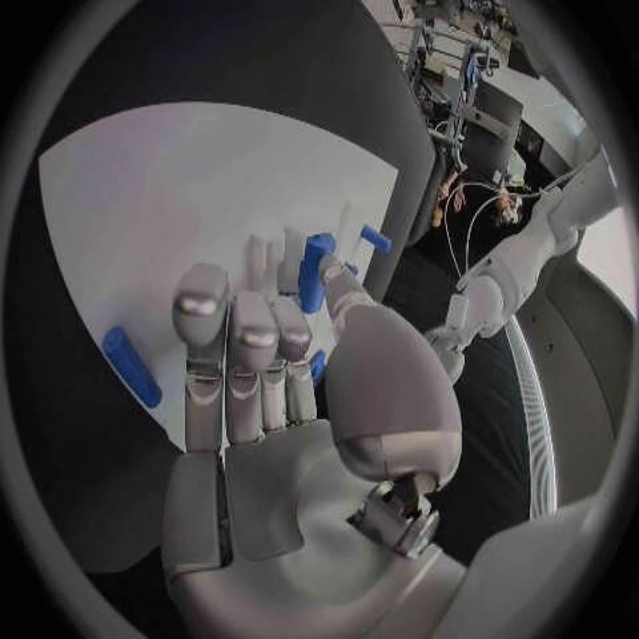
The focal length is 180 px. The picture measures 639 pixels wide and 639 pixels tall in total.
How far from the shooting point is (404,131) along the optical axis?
0.713 feet

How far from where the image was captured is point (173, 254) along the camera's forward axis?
0.082 metres

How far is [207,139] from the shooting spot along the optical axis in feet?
0.218

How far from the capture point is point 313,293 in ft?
0.539

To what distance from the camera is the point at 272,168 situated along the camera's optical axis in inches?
4.20

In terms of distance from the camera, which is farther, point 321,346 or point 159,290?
point 321,346

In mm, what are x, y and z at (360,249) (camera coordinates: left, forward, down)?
(-72, 282, -91)

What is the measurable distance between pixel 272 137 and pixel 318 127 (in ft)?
0.161

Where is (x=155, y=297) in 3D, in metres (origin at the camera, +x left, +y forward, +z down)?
(0.097, 0.081, -0.010)

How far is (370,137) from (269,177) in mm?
150

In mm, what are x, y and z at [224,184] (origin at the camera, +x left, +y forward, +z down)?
(55, 88, -64)

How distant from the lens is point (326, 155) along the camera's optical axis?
136mm

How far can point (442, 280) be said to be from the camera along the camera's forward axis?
1991 millimetres

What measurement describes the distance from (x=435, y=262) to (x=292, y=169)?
9.351 feet

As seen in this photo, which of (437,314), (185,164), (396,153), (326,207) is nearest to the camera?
(185,164)

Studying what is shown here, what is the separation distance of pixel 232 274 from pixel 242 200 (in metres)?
0.044

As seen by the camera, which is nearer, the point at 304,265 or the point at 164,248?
the point at 164,248

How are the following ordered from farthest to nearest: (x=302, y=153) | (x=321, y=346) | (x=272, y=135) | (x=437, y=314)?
(x=437, y=314) → (x=321, y=346) → (x=302, y=153) → (x=272, y=135)

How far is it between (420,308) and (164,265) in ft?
5.675

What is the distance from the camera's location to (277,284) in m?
0.167

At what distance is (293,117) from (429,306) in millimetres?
1804

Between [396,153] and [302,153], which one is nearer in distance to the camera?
[302,153]

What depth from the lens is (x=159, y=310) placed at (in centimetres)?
8.6
